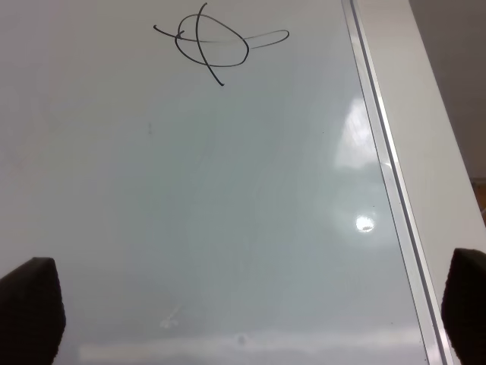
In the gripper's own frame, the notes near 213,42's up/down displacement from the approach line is 26 millimeters up.
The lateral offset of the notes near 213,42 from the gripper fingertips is 34 millimeters left.
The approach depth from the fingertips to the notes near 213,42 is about 428 millimeters.
